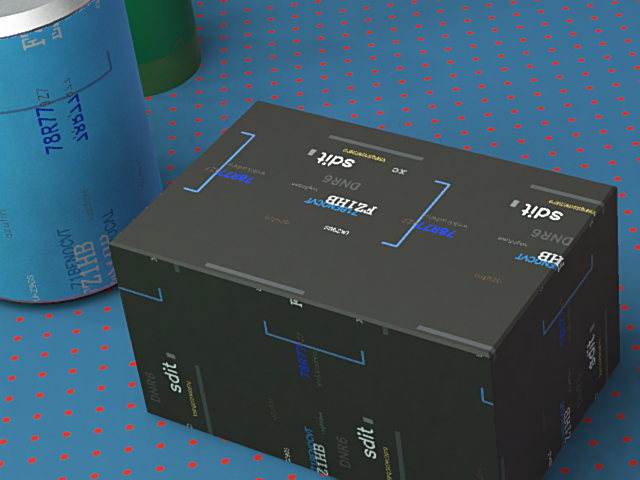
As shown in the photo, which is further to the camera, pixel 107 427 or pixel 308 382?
pixel 107 427

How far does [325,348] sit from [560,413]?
7.4cm

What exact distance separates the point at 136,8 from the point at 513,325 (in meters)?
0.266

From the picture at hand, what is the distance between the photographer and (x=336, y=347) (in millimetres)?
492

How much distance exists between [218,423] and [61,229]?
3.55 inches

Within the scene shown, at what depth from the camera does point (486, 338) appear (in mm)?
467

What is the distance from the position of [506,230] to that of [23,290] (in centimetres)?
18.1

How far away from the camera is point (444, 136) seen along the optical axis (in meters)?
0.661

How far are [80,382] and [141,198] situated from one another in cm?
6.7

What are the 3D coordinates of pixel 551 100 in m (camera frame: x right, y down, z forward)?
(0.086, -0.052, 0.672)

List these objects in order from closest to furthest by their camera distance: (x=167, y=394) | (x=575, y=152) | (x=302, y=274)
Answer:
(x=302, y=274), (x=167, y=394), (x=575, y=152)

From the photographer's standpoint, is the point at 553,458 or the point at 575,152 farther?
the point at 575,152

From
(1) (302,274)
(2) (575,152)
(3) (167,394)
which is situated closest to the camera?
(1) (302,274)

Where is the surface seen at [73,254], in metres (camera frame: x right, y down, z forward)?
(-0.081, 0.005, 0.593)

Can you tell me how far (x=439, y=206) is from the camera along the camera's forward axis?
51.4 cm

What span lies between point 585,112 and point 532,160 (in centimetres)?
3.5

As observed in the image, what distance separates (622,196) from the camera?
2.035 feet

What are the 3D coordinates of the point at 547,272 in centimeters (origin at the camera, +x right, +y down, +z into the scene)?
(6.1, 0.9, 48.5)

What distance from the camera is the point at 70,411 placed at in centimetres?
56.4

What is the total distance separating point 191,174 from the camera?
54.1cm

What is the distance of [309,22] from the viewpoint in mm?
737

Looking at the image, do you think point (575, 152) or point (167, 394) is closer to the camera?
point (167, 394)

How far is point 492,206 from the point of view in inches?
20.13
